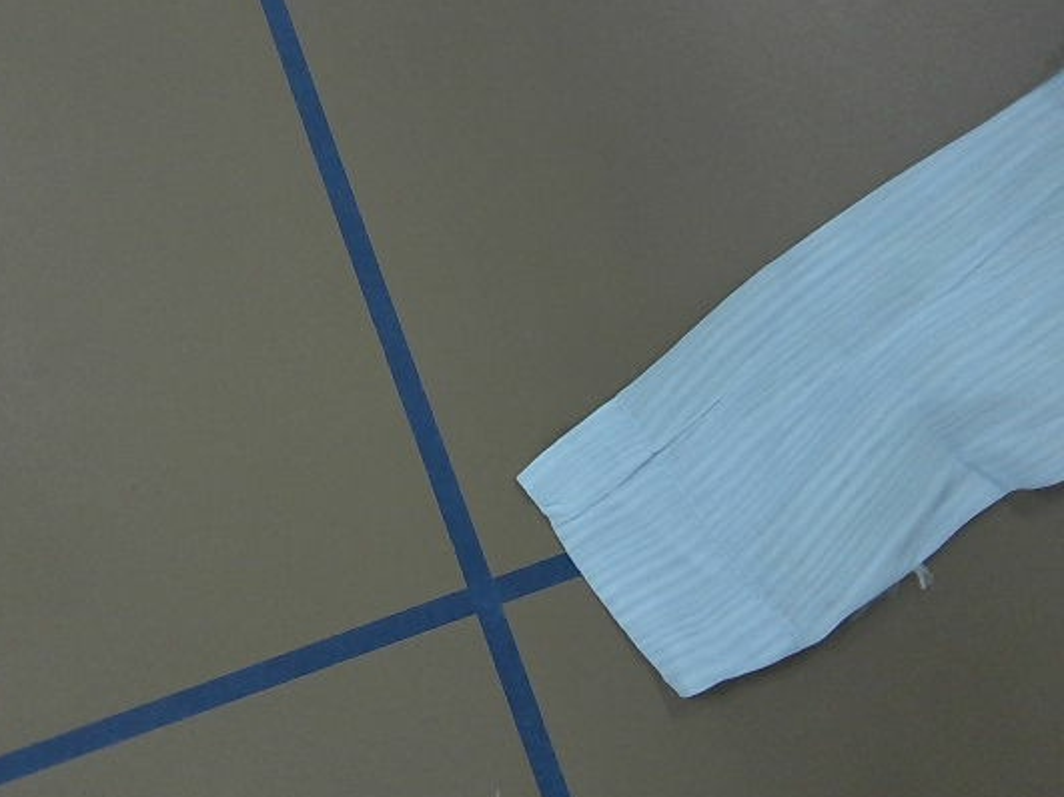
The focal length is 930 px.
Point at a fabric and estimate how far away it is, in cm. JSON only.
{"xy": [866, 397], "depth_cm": 35.1}
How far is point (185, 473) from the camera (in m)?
0.37
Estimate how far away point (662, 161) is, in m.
0.38
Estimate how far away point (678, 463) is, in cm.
35.2
